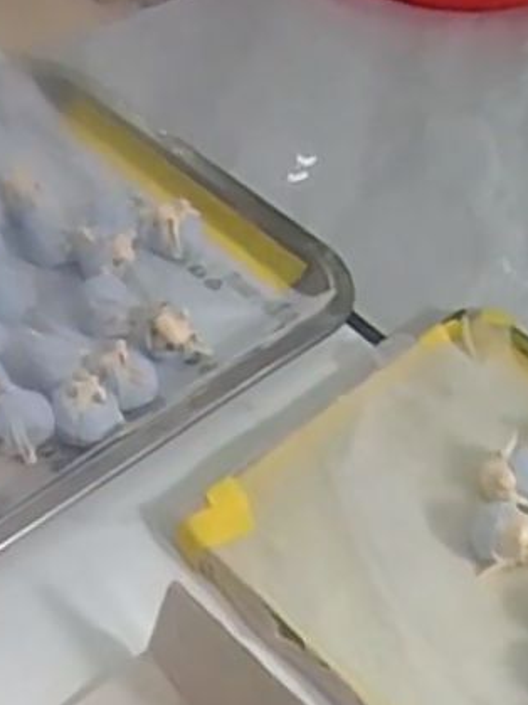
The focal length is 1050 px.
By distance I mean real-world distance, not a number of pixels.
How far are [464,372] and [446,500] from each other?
2.91 inches

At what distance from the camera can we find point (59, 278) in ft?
1.672

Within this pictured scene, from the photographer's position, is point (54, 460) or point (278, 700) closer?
point (278, 700)

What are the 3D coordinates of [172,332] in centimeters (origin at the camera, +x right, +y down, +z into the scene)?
(-4.1, -0.9, 46.9)

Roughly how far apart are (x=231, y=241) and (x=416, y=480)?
0.162 m

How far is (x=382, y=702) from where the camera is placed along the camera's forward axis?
372 millimetres

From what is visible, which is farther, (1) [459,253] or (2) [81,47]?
(2) [81,47]

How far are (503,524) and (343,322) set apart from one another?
12.7cm

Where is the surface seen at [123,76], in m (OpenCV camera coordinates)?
(-0.087, -0.168, 0.661)

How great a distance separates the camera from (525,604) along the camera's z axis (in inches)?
16.46

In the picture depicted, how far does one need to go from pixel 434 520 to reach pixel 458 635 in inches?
2.07

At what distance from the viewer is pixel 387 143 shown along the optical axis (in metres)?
0.642

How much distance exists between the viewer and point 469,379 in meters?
0.498

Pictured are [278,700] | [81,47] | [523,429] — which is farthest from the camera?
[81,47]

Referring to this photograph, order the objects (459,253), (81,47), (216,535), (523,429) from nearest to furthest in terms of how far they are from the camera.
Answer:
1. (216,535)
2. (523,429)
3. (459,253)
4. (81,47)

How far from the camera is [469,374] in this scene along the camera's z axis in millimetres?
499

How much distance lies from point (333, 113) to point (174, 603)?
0.386m

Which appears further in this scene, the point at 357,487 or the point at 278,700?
the point at 357,487

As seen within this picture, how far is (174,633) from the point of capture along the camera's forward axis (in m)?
0.355

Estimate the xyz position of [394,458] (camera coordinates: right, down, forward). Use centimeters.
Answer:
(5.7, 4.7, 46.1)

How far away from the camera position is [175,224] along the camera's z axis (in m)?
0.521

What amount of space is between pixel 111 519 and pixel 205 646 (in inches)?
3.49

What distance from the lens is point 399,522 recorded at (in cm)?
43.8
